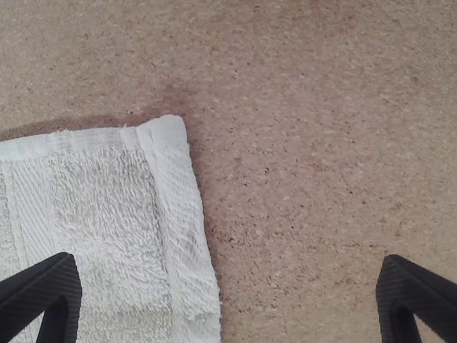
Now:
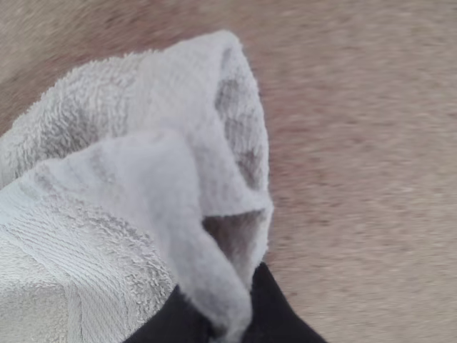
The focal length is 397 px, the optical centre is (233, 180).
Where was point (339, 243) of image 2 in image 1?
out of view
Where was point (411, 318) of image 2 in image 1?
out of view
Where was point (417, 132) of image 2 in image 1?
out of view
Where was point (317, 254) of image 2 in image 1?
out of view
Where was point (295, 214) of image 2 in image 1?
out of view
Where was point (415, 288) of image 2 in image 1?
out of view
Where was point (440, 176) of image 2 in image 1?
out of view
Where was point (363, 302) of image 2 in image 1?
out of view
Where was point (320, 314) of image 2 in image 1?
out of view
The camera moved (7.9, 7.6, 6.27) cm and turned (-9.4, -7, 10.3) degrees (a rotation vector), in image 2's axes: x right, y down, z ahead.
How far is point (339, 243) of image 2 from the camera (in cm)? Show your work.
Match in image 1: out of view, so can't triangulate
Estimated depth ≈ 10.1 cm
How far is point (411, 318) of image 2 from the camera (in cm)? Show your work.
Match in image 1: out of view, so can't triangulate
Estimated depth ≈ 10.7 cm
